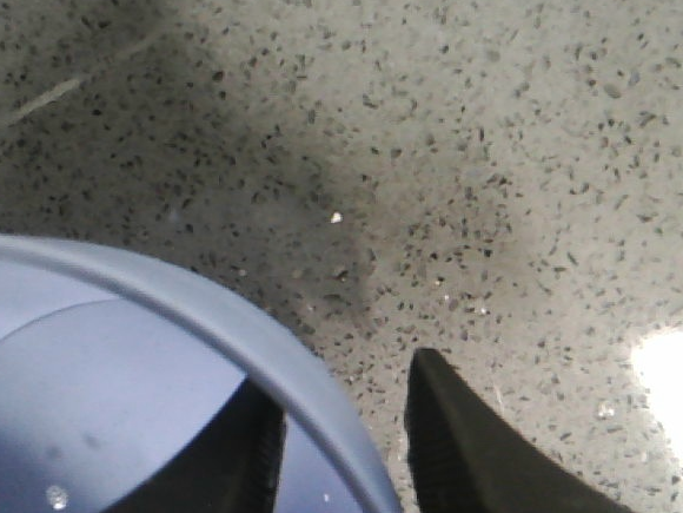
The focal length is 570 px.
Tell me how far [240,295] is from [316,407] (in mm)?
53

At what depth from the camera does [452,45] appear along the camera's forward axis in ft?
0.469

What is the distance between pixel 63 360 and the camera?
14.7 cm

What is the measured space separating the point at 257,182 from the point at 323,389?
6.0 cm

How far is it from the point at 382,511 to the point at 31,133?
0.131 metres

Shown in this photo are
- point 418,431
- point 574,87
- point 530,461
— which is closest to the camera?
point 530,461

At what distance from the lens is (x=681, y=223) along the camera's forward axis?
14.2cm

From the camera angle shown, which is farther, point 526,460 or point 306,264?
point 306,264

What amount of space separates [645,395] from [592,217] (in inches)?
1.88

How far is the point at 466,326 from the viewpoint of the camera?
152 millimetres

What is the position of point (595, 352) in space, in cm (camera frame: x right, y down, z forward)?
(6.5, 2.4, 14.9)

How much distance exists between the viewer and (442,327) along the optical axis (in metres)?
0.153

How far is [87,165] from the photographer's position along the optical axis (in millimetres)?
157

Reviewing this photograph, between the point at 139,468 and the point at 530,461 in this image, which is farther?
the point at 139,468

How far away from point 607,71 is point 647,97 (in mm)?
12

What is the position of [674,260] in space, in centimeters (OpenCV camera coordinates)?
(8.3, 0.1, 14.4)

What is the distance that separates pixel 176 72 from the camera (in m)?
0.151

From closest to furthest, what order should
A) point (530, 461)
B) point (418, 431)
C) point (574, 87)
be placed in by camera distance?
1. point (530, 461)
2. point (418, 431)
3. point (574, 87)

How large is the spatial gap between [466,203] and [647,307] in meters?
0.052

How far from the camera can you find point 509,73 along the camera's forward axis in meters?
0.142

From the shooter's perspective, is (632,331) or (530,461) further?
(632,331)

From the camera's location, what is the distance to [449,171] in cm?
14.7

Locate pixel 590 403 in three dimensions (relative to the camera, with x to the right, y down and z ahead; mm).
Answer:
(64, 38, 151)
